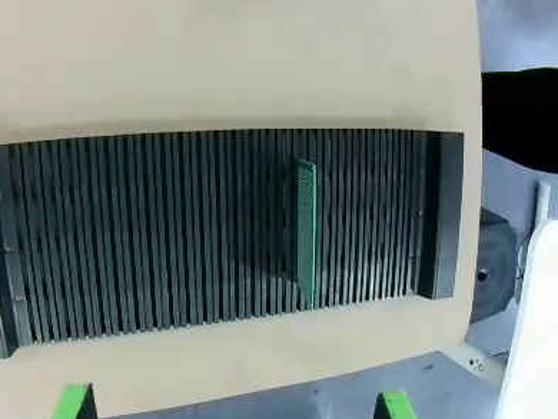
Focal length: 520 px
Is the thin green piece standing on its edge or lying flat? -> It's standing upright on its edge, slotted into the dark ridged holder.
Please determine how far apart pixel (29,63) and pixel (96,86) are. (in centimetres) -> 6.3 centimeters
Can you estimate how far the board located at (306,229) is from the rack located at (153,235) (centimetres)? -> 13.3 centimeters
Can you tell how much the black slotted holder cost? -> No, I can't tell its price from what I see.
Tell me the distance from the viewpoint to the rack located at (153,235). (in centimetres) -> 43.2 centimeters
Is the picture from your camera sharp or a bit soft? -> It's a bit soft, with fine details slightly blurred.
From the camera's point of view, is pixel (295,336) more than 40 centimeters away? -> yes
